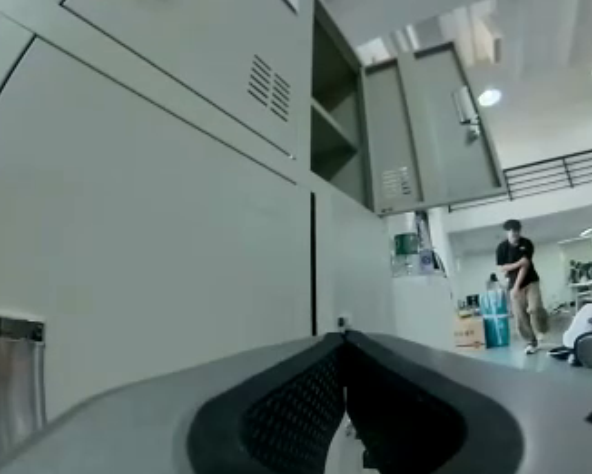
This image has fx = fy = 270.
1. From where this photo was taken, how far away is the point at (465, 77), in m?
around 0.479 m
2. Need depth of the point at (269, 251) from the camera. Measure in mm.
around 259 mm
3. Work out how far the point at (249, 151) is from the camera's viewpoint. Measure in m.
around 0.251 m
